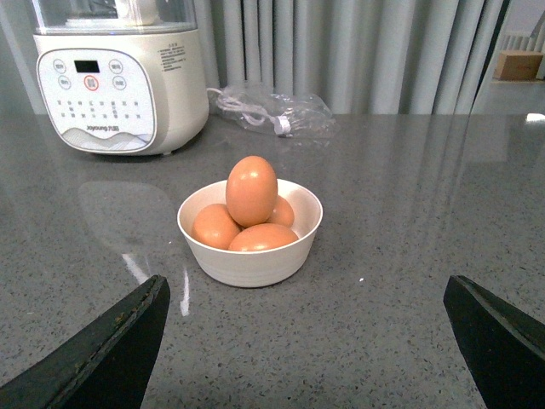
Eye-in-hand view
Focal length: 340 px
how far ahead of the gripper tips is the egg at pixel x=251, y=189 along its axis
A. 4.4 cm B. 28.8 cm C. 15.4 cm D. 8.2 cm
C
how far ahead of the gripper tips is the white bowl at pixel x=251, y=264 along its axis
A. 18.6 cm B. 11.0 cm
B
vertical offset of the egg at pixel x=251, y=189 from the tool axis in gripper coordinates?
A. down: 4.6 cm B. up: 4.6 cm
A
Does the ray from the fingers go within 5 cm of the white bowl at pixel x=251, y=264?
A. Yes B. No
B
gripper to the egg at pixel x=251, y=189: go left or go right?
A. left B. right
A
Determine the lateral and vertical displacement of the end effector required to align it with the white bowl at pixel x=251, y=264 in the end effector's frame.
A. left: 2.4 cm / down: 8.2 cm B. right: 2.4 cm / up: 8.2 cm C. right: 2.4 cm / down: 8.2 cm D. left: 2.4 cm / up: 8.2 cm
A
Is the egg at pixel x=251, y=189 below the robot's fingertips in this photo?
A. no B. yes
A
